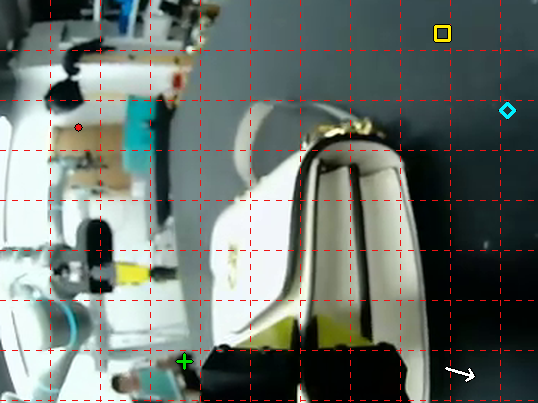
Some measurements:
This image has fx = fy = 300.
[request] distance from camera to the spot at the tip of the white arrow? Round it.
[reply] around 0.10 m
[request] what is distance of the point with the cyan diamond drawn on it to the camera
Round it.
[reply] around 0.09 m
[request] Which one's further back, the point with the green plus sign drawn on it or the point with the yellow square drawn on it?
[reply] the point with the green plus sign drawn on it
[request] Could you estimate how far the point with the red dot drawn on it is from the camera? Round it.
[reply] around 2.93 m
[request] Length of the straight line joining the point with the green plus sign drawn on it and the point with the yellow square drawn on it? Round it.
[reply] around 2.73 m
